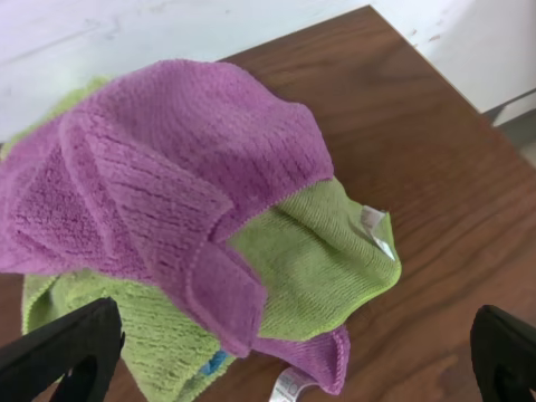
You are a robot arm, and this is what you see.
Laterally, the cloth located at <124, 193> lies away from the gripper tips by 69 mm left.
Relative to where the jaws point in the wrist view, the small white tag located at <293, 381> is 113 mm down.
Along where the gripper points, the separation between its tips and the small white tag located at <293, 381> is 76 mm.
Moving straight along its axis, the tool tip reaches the level of the cloth located at <124, 193> after 62 mm.
In the gripper frame, the cloth located at <124, 193>'s up/down displacement from the approach line is 12 mm up.
